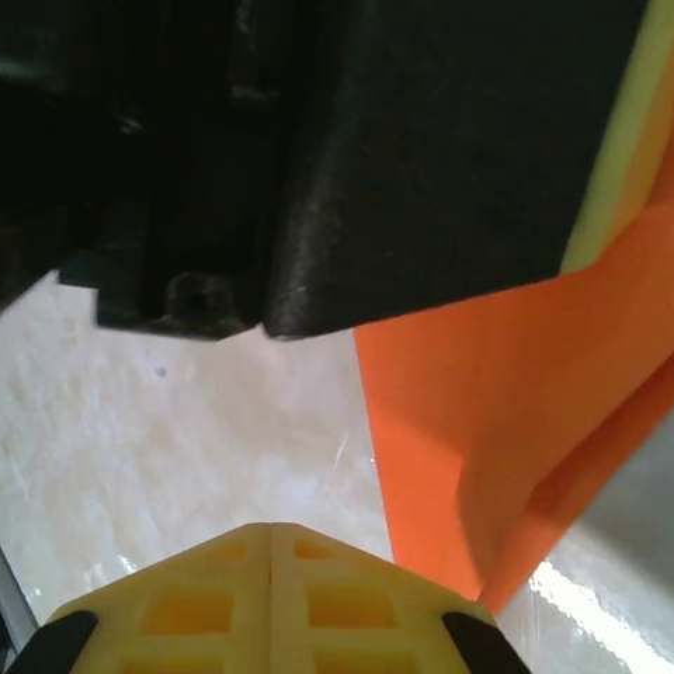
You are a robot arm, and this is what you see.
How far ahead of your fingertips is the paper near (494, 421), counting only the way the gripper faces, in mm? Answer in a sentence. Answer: The axial distance from the jaws to the paper near (494, 421) is 25 mm.
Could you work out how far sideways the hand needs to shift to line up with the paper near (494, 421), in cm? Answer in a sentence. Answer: Measured left/right from the fingertips, the paper near (494, 421) sits 4.5 cm right.
